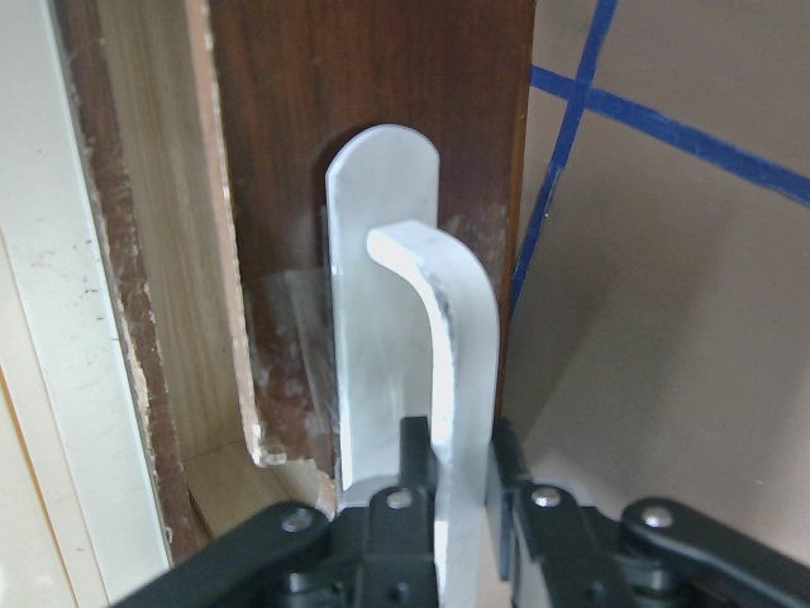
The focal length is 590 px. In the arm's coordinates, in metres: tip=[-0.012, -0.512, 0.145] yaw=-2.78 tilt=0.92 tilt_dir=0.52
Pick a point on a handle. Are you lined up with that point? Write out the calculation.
Handle: pixel (430, 318)
Spot straight below the gripper: (740, 318)
Gap right in the picture ≈ 0.015 m (measured parallel to the ground, though from here the point appears left of the landing spot)
Gap up in the picture ≈ 0.046 m
Picture right, in the arm's axes = (cos(yaw), sin(yaw)) = (cos(-2.78), sin(-2.78)) = (-0.935, -0.354)
Picture up, in the arm's axes = (-sin(yaw), cos(yaw)) = (0.354, -0.935)
Move = gap right × picture right + gap up × picture up = 0.015 × (-0.935, -0.354) + 0.046 × (0.354, -0.935) = (0.002, -0.048) m
Target = tip + move = (-0.012, -0.512) + (0.002, -0.048) = (-0.010, -0.560) m
Length of the move = √(0.002² + (-0.048)²) = 0.048 m
Lined up (within 0.02 m)? 0.048 ≥ 0.02, so no
